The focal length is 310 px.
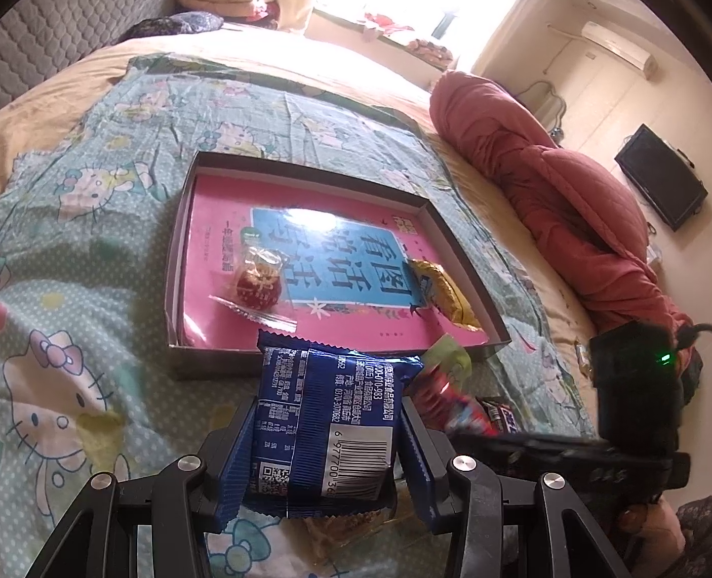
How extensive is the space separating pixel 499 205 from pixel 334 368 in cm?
74.9

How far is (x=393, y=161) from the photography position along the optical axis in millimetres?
532

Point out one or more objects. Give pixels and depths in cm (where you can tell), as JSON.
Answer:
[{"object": "blue snack packet", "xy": [331, 421], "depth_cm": 9.8}, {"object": "shallow box", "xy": [174, 279], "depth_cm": 17.9}, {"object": "yellow packet", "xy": [443, 292], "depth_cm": 28.3}, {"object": "red quilt", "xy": [564, 189], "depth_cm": 62.6}, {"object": "red wrapped candy", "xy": [258, 284], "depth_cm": 19.3}, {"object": "Hello Kitty bedsheet", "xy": [58, 330]}]

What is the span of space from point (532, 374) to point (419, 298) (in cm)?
17.8

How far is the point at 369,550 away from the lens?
13.6cm

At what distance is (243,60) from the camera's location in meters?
0.61

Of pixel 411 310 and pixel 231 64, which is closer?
pixel 411 310

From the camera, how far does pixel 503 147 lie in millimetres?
734

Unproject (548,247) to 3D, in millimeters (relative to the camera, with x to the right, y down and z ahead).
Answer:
(480, -114, 670)

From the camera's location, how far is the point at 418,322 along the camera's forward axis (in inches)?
11.23

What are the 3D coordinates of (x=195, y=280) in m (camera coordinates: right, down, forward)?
(-0.115, -0.008, 0.203)

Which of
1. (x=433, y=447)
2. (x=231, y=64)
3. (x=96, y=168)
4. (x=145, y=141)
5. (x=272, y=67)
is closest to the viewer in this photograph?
(x=433, y=447)

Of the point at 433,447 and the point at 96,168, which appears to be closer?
the point at 433,447

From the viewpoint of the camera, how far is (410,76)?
2.45m

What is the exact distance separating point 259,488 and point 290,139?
440 millimetres

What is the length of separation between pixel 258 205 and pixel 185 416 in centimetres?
21.2

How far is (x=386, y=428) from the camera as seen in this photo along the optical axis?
0.325ft

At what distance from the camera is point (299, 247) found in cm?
27.9
